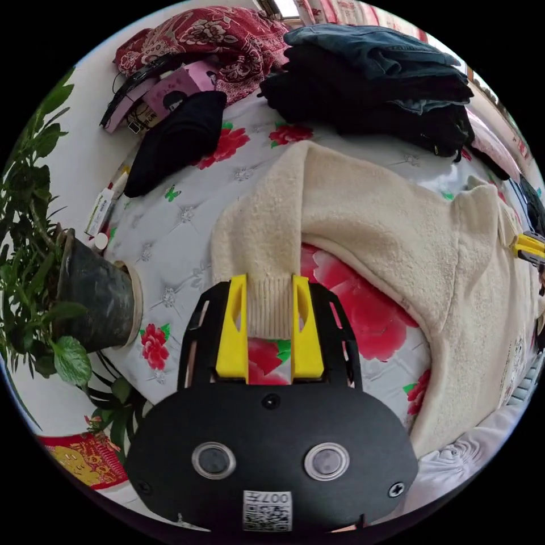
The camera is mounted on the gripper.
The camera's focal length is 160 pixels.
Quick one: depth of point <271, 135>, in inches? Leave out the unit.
9.4
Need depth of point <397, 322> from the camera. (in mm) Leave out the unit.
160
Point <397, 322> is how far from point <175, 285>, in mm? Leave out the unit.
317
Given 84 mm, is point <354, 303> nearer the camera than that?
No.
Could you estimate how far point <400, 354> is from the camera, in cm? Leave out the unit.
15.3
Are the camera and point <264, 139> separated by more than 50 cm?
No.
